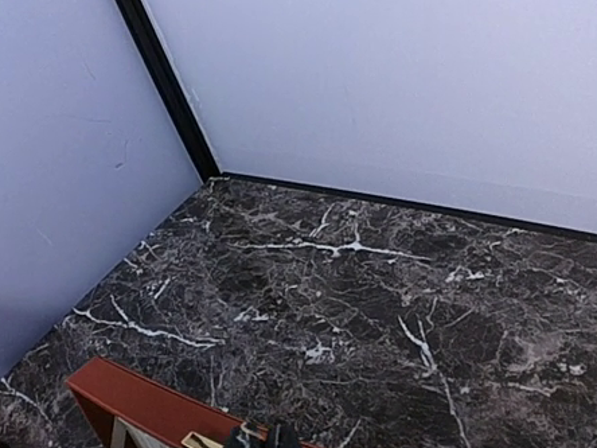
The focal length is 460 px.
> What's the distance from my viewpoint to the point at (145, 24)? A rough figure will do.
I'd estimate 70 centimetres.
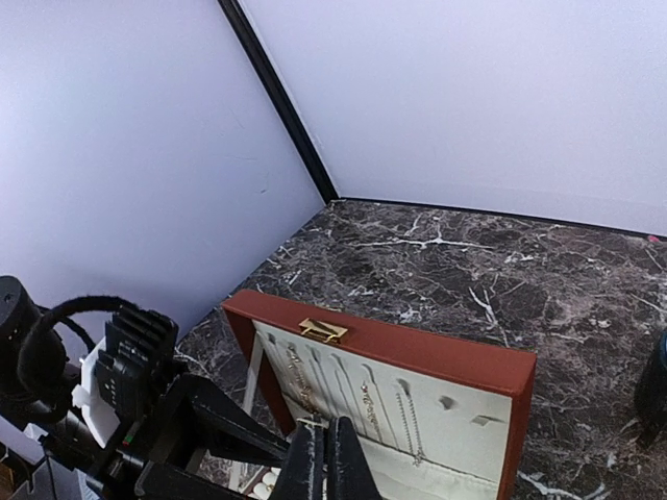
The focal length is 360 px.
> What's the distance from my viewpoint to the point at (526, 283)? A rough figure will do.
I'd estimate 43 centimetres.
